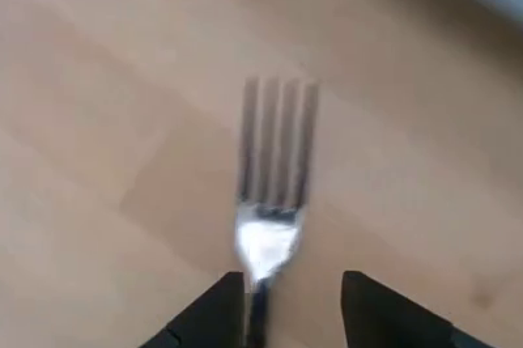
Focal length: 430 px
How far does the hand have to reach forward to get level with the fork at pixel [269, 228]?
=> about 45 mm
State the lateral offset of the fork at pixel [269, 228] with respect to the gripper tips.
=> 7 mm left
